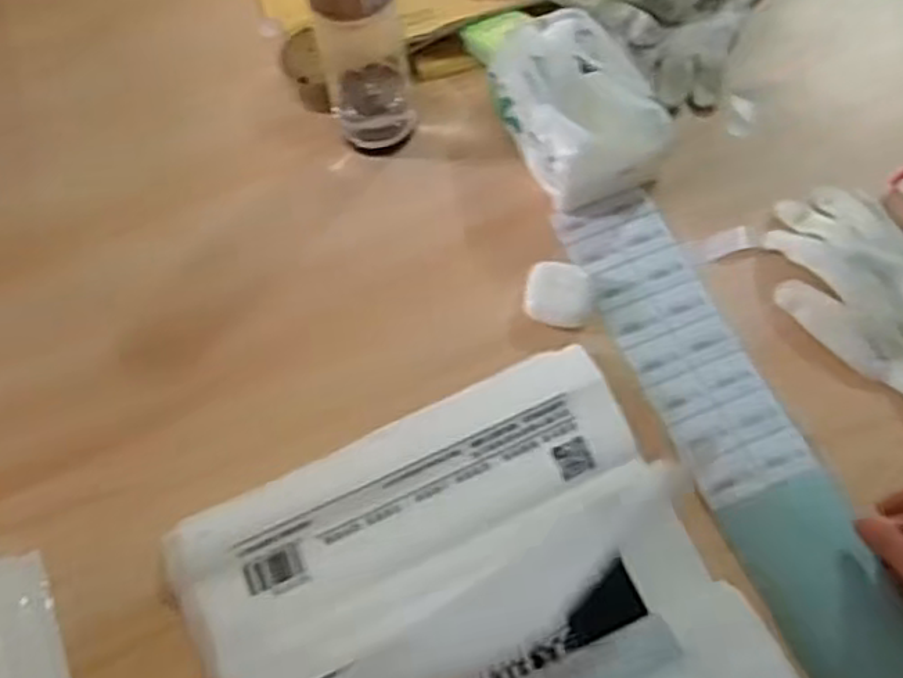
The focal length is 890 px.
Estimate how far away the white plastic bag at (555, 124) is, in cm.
73.5
